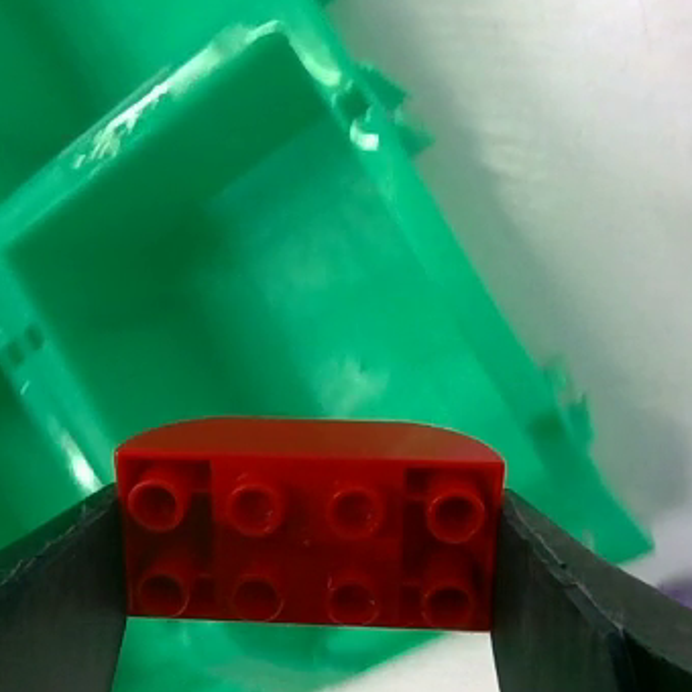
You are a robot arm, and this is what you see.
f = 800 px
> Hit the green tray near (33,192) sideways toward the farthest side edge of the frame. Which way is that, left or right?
Right.
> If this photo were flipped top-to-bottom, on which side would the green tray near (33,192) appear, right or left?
Left.
